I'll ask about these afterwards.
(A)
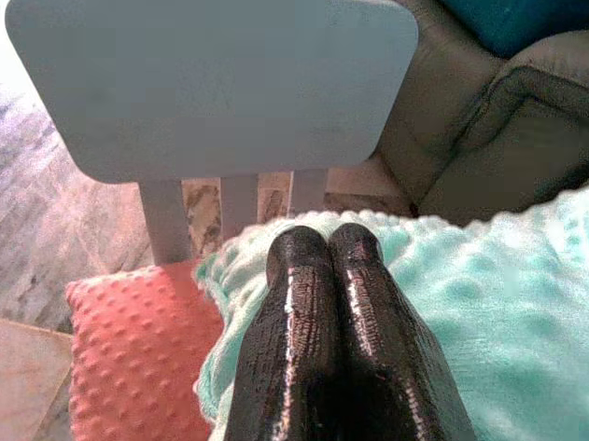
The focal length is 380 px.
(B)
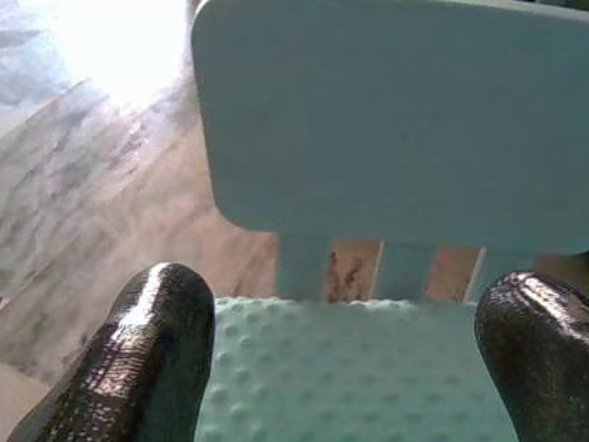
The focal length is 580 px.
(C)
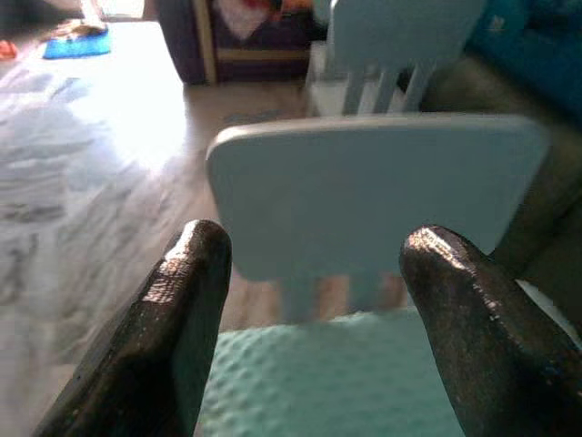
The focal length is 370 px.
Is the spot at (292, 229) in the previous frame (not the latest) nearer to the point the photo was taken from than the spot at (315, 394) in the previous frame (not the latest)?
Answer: No
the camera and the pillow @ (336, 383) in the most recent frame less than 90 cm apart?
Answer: Yes
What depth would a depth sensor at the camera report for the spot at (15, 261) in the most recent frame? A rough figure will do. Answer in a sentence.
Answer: Looking through the camera, the spot at (15, 261) in the most recent frame is about 103 cm away.
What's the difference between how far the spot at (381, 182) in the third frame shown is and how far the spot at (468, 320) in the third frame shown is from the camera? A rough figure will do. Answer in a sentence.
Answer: Depth-wise, the spot at (381, 182) in the third frame shown exceeds the spot at (468, 320) in the third frame shown by 33 cm.
